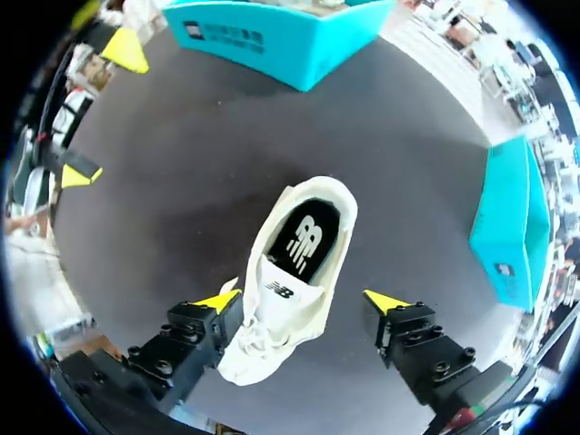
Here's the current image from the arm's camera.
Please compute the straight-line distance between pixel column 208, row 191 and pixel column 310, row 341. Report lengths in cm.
It's about 25.9cm.

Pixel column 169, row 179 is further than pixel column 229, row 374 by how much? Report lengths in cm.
By about 7.2cm.

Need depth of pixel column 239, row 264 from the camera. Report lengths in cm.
About 24.2cm from the camera.

